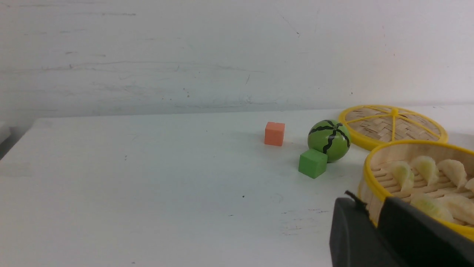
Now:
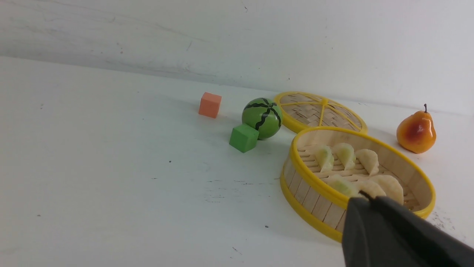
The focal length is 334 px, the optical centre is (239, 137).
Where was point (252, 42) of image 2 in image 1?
[308, 65]
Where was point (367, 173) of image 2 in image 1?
[454, 186]
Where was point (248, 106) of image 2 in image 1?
[312, 130]
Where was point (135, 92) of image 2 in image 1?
[203, 131]
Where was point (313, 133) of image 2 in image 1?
[386, 149]
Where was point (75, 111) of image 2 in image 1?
[154, 157]
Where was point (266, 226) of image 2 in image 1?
hidden
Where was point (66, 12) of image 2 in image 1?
[137, 69]
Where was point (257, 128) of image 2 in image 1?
[325, 152]
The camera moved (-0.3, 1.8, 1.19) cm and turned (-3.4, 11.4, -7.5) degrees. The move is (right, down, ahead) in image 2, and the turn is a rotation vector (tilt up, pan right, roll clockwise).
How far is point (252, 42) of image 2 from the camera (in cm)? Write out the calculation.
Match in image 1: (308, 65)
Lens distortion: small
Corrected for the turn = (308, 65) rotated by (3.4, -11.4, 7.5) degrees = (251, 51)
Disparity in y = 51 - 42 = 9 px, too small to triangulate
Depth ~ 81.2 cm
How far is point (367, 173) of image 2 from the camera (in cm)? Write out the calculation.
Match in image 1: (454, 186)
Lens distortion: small
Corrected for the turn = (454, 186) rotated by (3.4, -11.4, 7.5) degrees = (363, 183)
Disparity in y = 183 - 173 = 10 px
Pixels from centre = 183 - 137 = 46 px
Depth = (focal length * move down - pixels from centre * move ahead) / disparity = (334 * 1.8 - 46 * 1.19) / 10 = (601.2 - 54.74) / 10 = 546.46 / 10 = 54.6 cm
